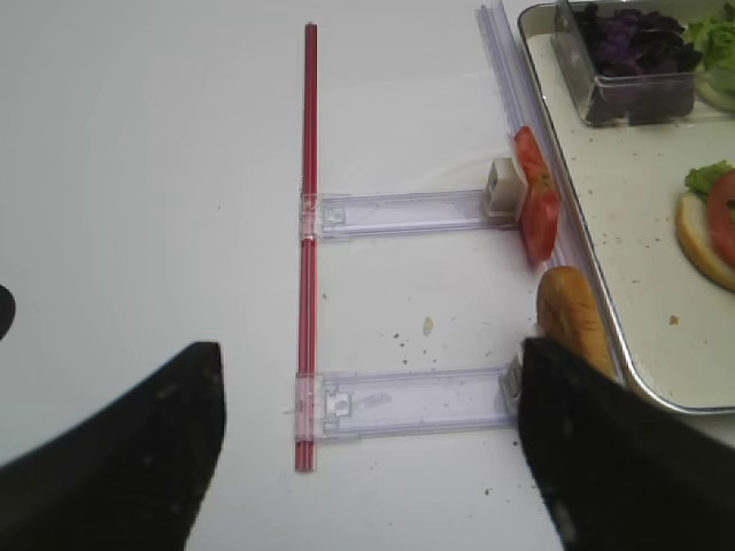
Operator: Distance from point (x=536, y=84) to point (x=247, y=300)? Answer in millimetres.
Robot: 273mm
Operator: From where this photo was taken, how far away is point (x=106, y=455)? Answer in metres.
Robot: 0.074m
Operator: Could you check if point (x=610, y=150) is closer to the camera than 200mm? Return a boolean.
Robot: false
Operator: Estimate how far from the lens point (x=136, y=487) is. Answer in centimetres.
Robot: 7.7cm
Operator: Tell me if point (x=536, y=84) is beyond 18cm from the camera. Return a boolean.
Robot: true
